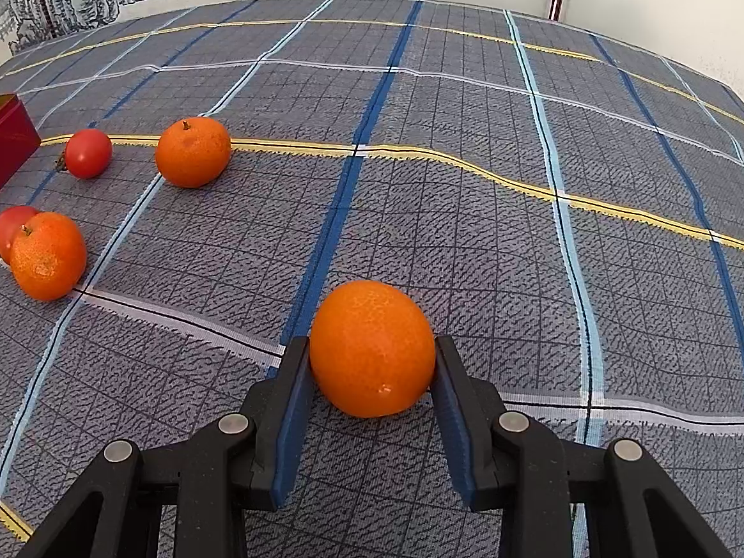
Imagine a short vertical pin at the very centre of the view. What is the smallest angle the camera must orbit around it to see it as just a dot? Around 35 degrees
